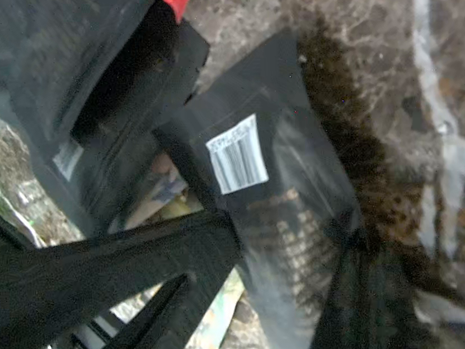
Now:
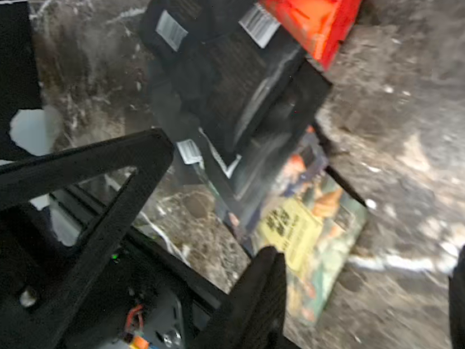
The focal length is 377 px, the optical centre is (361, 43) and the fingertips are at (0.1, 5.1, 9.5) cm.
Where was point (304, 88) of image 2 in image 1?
[175, 49]
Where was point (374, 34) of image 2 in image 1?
out of view
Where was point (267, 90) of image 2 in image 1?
[105, 49]
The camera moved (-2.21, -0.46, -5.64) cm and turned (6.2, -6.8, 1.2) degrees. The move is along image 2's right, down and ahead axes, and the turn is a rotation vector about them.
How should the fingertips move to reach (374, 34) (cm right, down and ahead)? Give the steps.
Same point in image 1: out of view, so can't triangulate
Depth ≈ 16.2 cm
Right of the camera = (x − centre x) × depth / focal length = (374 − 361) × 16.2 / 377 = 0.6 cm
Down from the camera = (y − centre y) × depth / focal length = (34 − 43) × 16.2 / 377 = -0.4 cm
Offset = (right, down, depth) − fingertips = (0.6, -0.4, 16.2) − (0.1, 5.1, 9.5) = (0.5, -5.5, 6.7) cm
Between the fingers? no
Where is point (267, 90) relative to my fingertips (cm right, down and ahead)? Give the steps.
Same point in image 1: (105, 49)
Lens distortion: small
With the camera's turn undone = (105, 49) rotated by (-6.2, 6.8, -1.2) degrees = (165, 93)
Disparity in x = 165 − 267 = -102 px
Pixels from centre = 165 − 361 = -196 px
Depth = (focal length × move right − pixels from centre × move ahead) / disparity = (377 × (-2.21) − (-196) × (-5.64)) / (-102) = (-833.17 − 1105.44) / (-102) = -1938.61 / (-102) = 19.0 cm
Right of the camera ≈ -4.8 cm
Down from the camera ≈ 2.2 cm
Offset = (right, down, depth) − fingertips = (-4.8, 2.2, 19.0) − (0.1, 5.1, 9.5) = (-4.9, -2.9, 9.5) cm
Between the fingers? no
